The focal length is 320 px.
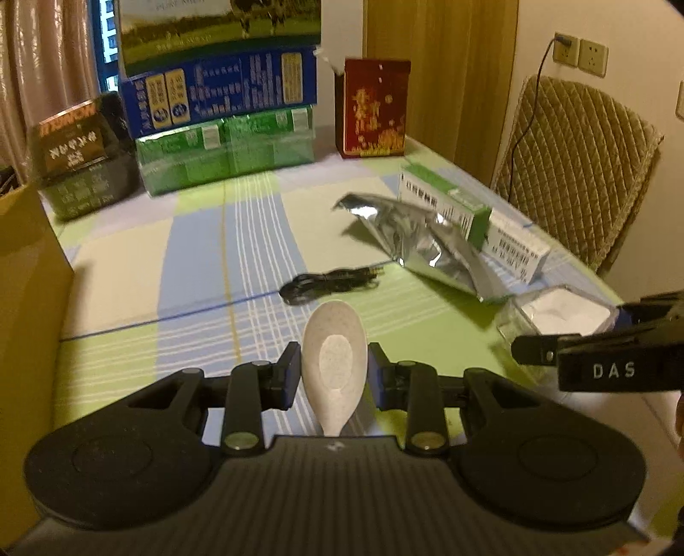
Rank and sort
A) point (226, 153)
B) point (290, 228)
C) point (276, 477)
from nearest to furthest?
1. point (276, 477)
2. point (290, 228)
3. point (226, 153)

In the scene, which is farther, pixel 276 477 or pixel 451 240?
pixel 451 240

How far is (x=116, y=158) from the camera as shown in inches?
14.42

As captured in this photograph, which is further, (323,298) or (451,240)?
(323,298)

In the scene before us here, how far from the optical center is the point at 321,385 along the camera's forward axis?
148mm

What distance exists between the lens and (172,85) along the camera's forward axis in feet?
1.09

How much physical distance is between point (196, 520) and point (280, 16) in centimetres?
47.1

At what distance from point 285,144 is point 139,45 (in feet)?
0.88

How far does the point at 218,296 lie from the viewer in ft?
0.90

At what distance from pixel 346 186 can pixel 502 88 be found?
0.72 meters

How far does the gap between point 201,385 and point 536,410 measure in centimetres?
9.4

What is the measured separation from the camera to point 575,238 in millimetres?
628

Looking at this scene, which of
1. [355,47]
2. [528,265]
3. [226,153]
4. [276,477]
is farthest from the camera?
[355,47]

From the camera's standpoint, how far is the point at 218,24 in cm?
29.8

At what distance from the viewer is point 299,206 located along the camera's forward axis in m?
0.39

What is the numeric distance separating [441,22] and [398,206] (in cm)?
63.3

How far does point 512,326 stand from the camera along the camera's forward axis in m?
0.19

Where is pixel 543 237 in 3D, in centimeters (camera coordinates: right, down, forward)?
(26.7, -4.5, 34.6)

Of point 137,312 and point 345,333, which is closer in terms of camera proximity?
point 345,333

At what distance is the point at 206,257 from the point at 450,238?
0.24 m

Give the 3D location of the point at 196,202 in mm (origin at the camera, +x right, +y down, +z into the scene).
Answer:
(-189, -95, 399)

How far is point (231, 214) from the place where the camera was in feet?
1.23

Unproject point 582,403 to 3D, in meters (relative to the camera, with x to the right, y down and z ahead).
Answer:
(0.192, 0.102, 0.177)
